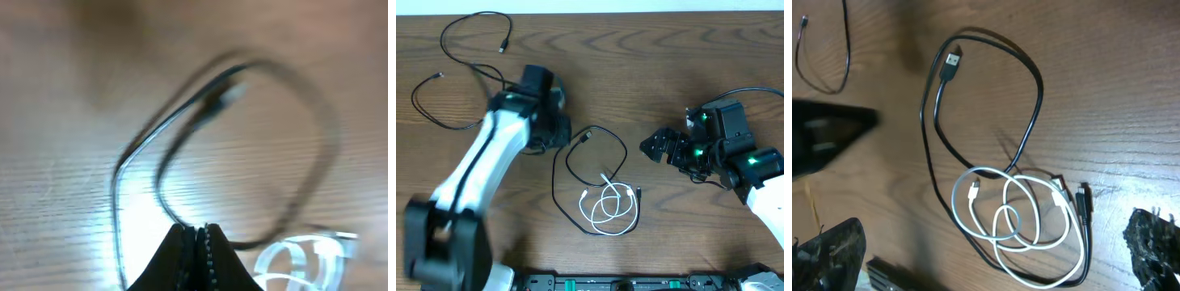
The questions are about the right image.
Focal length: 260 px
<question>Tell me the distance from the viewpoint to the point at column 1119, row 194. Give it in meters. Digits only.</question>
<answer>0.213</answer>
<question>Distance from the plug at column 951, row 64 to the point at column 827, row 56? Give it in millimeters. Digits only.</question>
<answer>369</answer>
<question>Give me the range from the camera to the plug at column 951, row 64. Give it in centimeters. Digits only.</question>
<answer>29.1</answer>
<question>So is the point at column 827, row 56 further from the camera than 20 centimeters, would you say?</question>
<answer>yes</answer>
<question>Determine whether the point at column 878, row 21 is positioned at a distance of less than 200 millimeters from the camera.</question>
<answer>no</answer>
